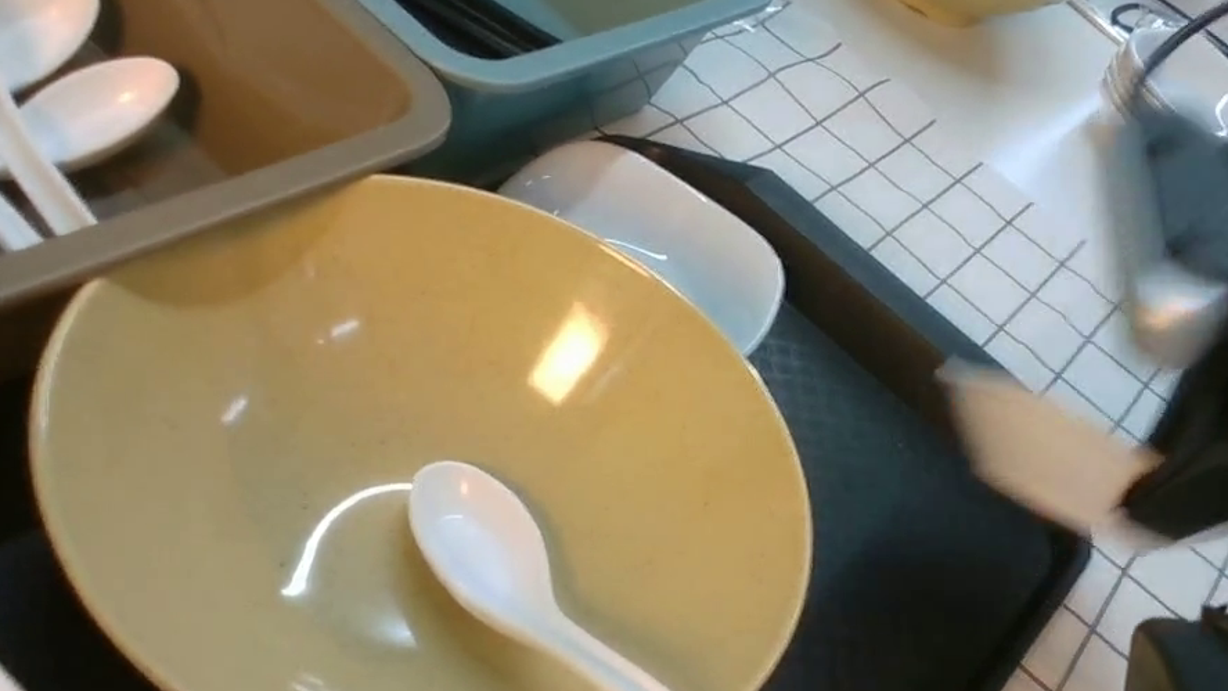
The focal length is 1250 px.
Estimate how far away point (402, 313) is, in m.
0.429
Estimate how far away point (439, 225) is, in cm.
43.1
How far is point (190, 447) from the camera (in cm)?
36.3
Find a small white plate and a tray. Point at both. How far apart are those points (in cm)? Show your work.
Small white plate: at (591, 183), depth ≈ 56.5 cm
Tray: at (942, 578), depth ≈ 53.2 cm
Difference across the image ≈ 23.2 cm
Depth difference = 56.5 - 53.2 = 3.3 cm
Total distance = sqrt(difference across the image^2 + depth difference^2) = sqrt(23.2^2 + 3.3^2) = 23.4 cm
